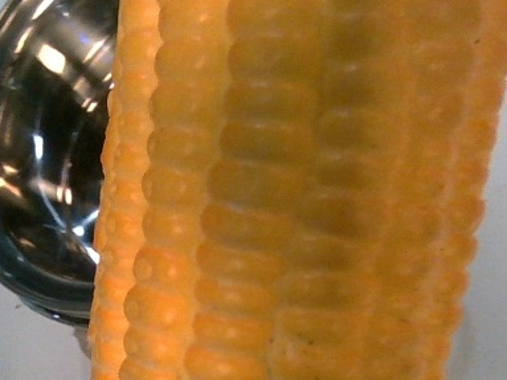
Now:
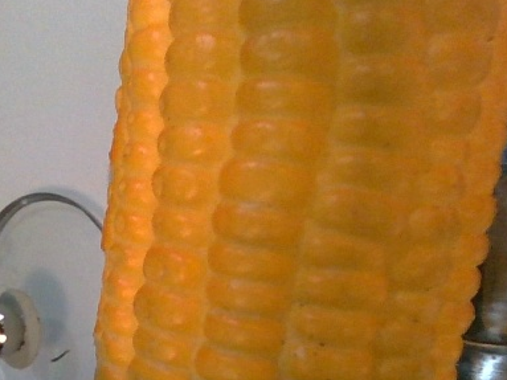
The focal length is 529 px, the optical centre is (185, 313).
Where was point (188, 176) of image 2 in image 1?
moved
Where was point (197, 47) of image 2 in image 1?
moved
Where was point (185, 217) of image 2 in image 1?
moved
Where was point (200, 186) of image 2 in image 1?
moved
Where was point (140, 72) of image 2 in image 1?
moved
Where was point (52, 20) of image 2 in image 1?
out of view
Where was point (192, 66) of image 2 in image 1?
moved
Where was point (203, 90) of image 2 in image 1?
moved
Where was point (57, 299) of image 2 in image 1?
out of view
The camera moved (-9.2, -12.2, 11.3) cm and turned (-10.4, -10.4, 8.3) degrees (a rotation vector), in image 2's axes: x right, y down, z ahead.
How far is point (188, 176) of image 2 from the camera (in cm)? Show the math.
Match in image 1: it moved, so can't triangulate
Depth ≈ 5.8 cm
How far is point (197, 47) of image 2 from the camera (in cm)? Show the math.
Match in image 1: it moved, so can't triangulate
Depth ≈ 5.6 cm
